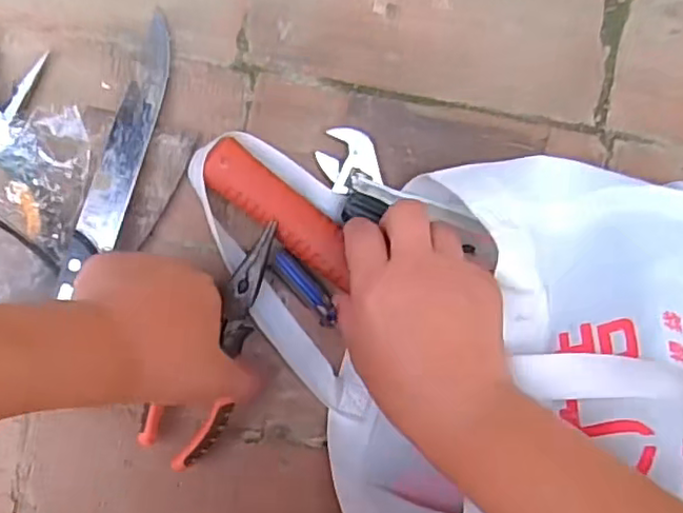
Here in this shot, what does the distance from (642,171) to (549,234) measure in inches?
4.52

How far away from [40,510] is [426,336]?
0.29 m

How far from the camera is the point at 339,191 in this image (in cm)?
42.0

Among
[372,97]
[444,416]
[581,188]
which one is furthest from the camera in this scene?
[372,97]

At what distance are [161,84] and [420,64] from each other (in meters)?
0.17

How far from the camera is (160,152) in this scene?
1.366 feet

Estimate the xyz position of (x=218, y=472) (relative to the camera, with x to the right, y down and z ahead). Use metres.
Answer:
(-0.080, 0.141, 0.419)

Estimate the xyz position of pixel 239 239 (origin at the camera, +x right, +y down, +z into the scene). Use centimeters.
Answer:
(-6.7, -1.1, 42.6)

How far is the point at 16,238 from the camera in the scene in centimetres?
37.7

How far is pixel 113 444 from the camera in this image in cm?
41.9

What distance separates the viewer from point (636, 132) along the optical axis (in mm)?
449

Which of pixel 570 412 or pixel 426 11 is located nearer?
pixel 570 412

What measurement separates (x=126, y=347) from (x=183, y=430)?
151mm

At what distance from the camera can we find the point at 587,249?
0.38 meters

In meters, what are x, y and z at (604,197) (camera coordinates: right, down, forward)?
(0.152, -0.034, 0.392)

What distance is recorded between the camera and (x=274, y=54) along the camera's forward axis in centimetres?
43.0

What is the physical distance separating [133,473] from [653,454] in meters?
0.31

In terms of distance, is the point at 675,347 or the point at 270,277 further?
the point at 270,277

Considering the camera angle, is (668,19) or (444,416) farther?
(668,19)

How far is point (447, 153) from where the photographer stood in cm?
43.5

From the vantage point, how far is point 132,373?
0.29m

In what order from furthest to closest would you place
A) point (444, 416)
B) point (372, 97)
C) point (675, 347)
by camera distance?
1. point (372, 97)
2. point (675, 347)
3. point (444, 416)

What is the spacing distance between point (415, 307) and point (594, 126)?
8.05 inches
